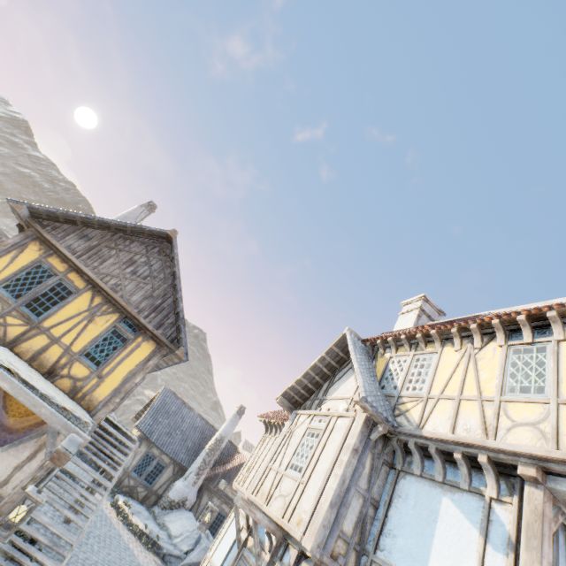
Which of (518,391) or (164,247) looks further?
(164,247)

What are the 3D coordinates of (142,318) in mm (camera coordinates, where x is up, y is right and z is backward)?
(-1225, -4794, -9680)

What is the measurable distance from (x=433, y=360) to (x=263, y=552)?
631 cm

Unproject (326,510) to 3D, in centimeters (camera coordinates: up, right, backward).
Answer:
(-481, 92, -597)

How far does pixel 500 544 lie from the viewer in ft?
15.0

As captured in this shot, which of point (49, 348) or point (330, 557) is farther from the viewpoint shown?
point (49, 348)

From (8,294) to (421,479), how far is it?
12056 mm

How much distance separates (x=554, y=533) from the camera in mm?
4883

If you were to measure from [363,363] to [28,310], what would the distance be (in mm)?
10274

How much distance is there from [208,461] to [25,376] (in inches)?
610

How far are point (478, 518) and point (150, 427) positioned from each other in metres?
18.8

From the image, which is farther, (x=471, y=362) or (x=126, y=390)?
(x=126, y=390)

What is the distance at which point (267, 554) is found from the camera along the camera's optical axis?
643 cm

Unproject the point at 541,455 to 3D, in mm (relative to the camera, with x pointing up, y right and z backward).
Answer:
(-2735, 4113, -4500)

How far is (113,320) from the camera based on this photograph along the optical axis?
374 inches

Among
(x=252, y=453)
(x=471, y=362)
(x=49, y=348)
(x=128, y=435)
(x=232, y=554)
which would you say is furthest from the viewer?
(x=252, y=453)

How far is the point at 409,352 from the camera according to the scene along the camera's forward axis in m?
8.58

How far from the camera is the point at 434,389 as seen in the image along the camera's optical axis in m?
6.97

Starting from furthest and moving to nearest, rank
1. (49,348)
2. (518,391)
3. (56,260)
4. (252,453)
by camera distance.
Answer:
(252,453) > (56,260) > (49,348) > (518,391)

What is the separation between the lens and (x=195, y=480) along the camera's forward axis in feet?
58.2

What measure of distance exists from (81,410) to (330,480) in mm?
6785

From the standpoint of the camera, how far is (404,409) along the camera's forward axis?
715 cm

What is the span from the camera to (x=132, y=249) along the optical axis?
10.2 m
